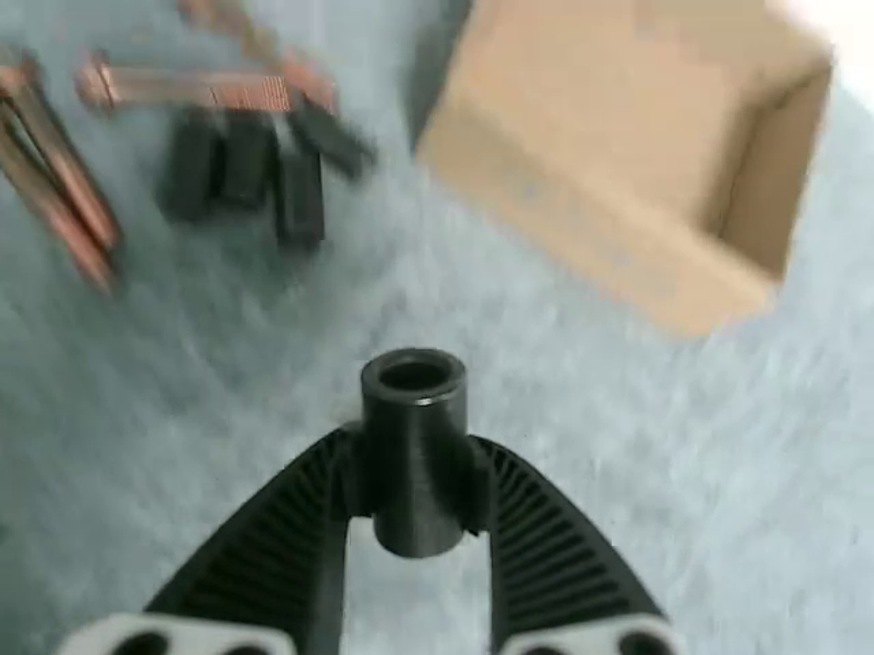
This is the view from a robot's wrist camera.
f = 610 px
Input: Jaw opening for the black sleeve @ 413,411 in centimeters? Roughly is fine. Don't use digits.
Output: two centimetres
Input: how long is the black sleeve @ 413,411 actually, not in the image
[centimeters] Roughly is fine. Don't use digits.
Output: four centimetres
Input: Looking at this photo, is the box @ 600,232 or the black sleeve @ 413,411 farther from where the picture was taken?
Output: the box
